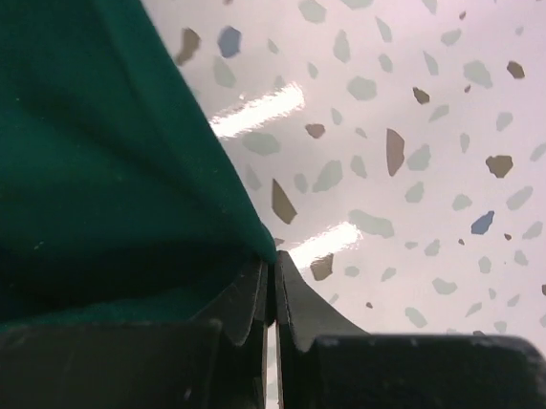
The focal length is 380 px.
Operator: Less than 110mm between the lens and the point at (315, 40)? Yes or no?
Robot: no
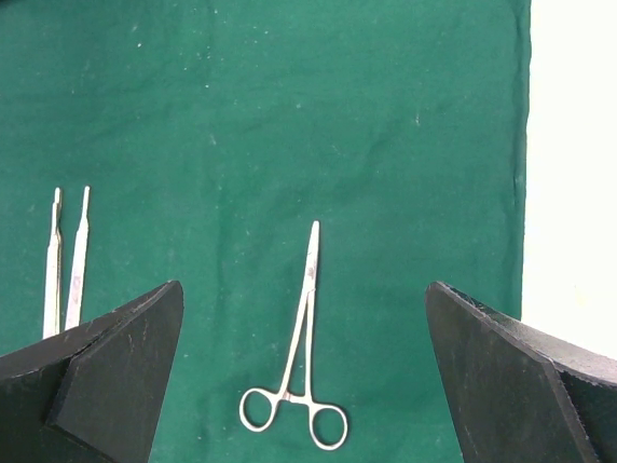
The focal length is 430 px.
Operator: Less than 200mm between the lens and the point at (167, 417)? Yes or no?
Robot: no
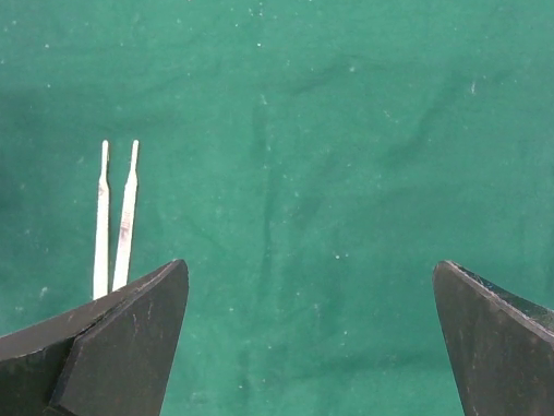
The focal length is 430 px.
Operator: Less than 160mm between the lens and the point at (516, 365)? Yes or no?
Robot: yes
